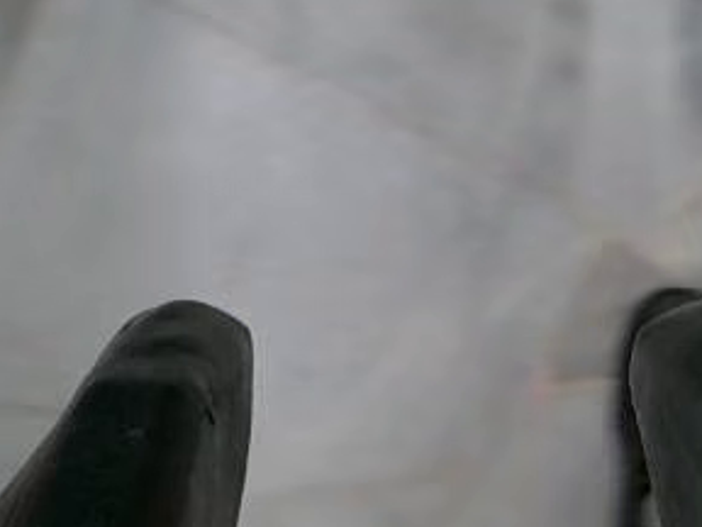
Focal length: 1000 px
| 3D distance between the surface at (444, 245) and the surface at (322, 28) | 6 inches |
| dist the surface at (186, 472) to the surface at (6, 32) | 27 inches |
| the surface at (186, 472) depth | 3 inches |
| real distance the surface at (474, 364) to the surface at (62, 179) | 12 inches |
